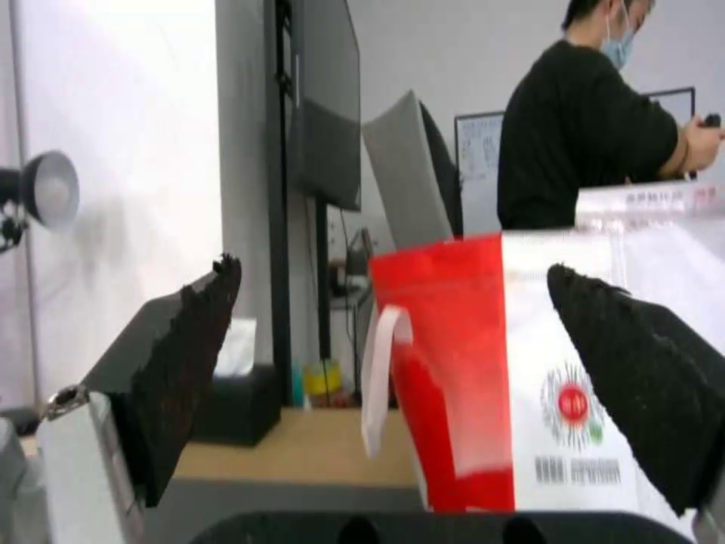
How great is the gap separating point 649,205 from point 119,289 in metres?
1.06

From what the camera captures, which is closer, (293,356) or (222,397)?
(222,397)

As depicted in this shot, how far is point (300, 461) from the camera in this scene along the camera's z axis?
643 millimetres

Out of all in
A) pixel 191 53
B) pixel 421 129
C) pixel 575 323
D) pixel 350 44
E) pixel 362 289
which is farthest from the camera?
pixel 362 289

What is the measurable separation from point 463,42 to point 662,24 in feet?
4.85

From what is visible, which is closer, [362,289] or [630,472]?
[630,472]

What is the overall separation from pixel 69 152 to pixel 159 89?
0.27 meters

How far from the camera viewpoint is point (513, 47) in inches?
106.49

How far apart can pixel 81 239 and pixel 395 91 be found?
96.79 inches

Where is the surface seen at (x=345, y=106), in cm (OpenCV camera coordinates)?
(-5.9, -42.5, 122.8)

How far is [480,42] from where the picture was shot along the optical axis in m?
2.76

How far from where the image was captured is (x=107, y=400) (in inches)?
2.63

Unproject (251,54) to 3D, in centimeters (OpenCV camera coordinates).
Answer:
(-30.5, -45.5, 99.8)

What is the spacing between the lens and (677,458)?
7.8cm

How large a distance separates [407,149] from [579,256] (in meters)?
1.51

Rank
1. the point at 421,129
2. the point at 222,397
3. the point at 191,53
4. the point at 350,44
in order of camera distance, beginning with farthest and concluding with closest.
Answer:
the point at 421,129, the point at 350,44, the point at 191,53, the point at 222,397

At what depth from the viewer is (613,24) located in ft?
3.77

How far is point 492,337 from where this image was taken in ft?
0.89

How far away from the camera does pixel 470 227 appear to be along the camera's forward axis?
272.4 cm

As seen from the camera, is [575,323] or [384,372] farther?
[384,372]

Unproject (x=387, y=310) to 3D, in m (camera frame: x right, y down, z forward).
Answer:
(0.022, 0.024, 0.336)

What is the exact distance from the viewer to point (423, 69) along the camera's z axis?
2.87m

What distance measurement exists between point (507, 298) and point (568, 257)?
5.0cm
